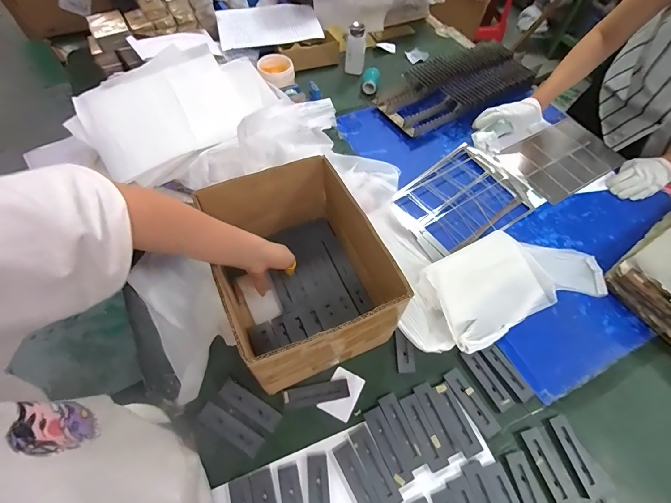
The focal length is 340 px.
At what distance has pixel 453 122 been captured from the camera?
0.913 meters

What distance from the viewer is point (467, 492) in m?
0.499

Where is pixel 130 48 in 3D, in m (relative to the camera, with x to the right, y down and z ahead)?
(-0.564, -0.559, 0.932)

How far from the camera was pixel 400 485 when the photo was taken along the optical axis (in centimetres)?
49.8

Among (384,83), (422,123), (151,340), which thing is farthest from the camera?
(384,83)

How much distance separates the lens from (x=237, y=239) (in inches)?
18.02

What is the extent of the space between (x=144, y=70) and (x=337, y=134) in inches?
17.24

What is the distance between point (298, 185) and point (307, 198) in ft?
0.139

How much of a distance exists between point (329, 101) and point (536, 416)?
0.686 m

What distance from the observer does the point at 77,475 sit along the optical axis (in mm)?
224

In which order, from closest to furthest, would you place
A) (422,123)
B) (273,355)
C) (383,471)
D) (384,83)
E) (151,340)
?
(273,355)
(383,471)
(151,340)
(422,123)
(384,83)

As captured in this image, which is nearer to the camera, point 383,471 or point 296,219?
point 383,471

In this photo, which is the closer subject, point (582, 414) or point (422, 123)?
point (582, 414)

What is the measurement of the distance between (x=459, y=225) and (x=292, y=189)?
386mm

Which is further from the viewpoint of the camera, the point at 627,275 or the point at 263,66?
the point at 263,66

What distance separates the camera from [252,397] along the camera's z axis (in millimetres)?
556

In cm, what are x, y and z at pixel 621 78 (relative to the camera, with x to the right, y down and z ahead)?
(78.6, -47.5, 93.4)

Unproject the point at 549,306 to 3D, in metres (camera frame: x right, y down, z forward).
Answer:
(0.408, 0.105, 0.647)

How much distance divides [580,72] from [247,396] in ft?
3.481

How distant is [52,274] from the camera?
0.826 ft

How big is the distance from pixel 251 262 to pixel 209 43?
81.2cm

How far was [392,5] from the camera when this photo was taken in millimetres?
1095

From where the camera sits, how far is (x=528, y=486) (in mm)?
505
